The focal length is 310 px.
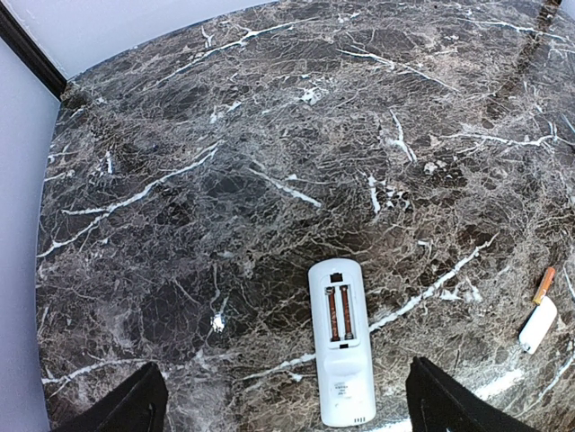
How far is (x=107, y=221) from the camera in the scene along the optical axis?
257 millimetres

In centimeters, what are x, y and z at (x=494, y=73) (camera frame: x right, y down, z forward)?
(29.9, -20.0, 32.4)

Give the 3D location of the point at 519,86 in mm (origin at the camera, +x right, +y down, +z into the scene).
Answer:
(342, -186, 320)

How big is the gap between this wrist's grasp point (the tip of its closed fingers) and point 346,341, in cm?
13.7

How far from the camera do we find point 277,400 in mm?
210

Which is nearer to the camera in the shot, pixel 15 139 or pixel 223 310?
pixel 223 310

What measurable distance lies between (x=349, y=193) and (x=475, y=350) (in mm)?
184

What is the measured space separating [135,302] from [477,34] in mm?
570

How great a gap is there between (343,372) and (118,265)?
207 mm

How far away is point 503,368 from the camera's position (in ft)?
0.684

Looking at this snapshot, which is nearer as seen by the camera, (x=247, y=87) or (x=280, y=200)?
(x=280, y=200)

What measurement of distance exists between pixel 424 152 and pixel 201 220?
0.221 meters

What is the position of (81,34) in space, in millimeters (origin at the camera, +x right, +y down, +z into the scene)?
(-311, -285, 353)

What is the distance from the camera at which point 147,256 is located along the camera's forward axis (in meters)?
0.246

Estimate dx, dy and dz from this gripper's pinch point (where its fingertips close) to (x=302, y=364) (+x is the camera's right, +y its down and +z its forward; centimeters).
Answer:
(1.5, 5.9, 12.6)

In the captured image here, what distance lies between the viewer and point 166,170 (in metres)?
0.273

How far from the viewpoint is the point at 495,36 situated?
1.168 feet

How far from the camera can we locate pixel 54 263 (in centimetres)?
24.3

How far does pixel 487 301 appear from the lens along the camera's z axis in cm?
23.1

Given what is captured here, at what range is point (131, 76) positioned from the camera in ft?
1.036

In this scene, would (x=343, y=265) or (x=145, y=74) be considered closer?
(x=343, y=265)

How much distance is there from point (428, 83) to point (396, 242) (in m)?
0.202

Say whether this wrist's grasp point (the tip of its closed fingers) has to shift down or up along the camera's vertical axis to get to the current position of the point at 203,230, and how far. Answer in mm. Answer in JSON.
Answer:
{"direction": "up", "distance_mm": 43}

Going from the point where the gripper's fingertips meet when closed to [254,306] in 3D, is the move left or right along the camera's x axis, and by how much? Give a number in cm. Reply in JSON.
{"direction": "left", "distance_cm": 2.2}

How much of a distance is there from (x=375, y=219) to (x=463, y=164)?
0.397 ft
